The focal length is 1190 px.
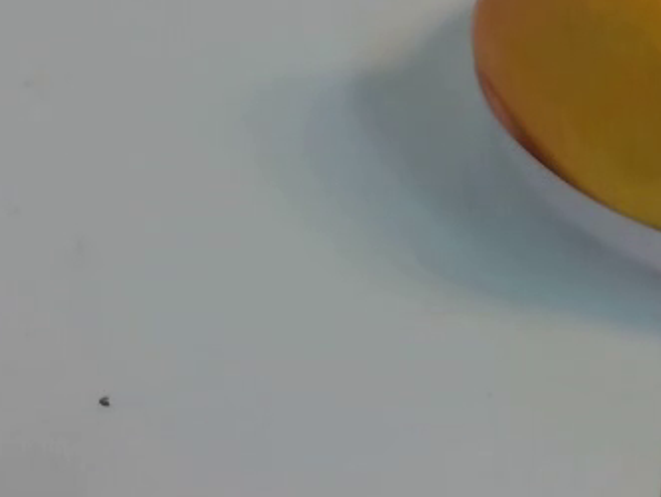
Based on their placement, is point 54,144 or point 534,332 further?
point 54,144

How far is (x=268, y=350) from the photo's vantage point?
0.29 meters

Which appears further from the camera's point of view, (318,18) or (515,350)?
(318,18)

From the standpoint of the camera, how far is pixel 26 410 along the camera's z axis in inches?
11.05

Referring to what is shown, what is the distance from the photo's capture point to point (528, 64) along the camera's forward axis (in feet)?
1.01

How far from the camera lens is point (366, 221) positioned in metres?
0.33

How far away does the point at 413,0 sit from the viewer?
41.8cm

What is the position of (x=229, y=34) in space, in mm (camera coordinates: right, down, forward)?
(-34, -72, 402)

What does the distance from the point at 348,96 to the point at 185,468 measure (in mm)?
149

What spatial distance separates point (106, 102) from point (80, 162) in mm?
30

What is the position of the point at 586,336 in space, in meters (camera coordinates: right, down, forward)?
(0.063, 0.022, 0.297)

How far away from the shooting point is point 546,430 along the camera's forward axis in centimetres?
27.5

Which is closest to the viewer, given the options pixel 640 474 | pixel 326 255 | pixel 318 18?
pixel 640 474

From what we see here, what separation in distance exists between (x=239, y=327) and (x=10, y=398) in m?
0.06

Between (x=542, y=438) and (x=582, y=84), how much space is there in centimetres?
8.7

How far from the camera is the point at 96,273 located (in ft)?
1.03

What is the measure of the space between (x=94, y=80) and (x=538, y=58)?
0.15 metres

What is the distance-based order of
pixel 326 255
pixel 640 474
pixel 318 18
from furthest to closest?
pixel 318 18 > pixel 326 255 > pixel 640 474

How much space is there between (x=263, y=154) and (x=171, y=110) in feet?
0.12

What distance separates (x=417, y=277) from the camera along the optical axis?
0.31m

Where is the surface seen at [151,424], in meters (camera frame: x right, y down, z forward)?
(-0.042, 0.041, 0.277)

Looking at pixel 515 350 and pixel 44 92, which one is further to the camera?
pixel 44 92

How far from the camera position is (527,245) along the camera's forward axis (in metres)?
0.32
